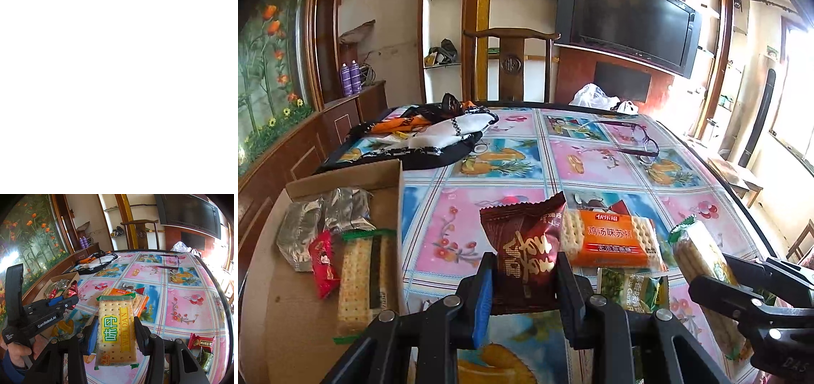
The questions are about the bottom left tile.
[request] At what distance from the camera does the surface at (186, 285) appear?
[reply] 210 mm.
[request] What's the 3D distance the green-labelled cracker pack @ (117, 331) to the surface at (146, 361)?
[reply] 87 mm.
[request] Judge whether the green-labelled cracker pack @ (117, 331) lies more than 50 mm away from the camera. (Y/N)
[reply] Y.
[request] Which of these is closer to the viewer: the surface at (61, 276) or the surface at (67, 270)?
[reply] The surface at (61, 276).
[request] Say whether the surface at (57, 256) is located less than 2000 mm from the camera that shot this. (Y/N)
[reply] Y.
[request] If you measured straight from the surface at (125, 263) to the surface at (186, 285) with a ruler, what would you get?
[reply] 285 mm.
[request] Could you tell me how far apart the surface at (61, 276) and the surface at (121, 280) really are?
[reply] 301 mm.
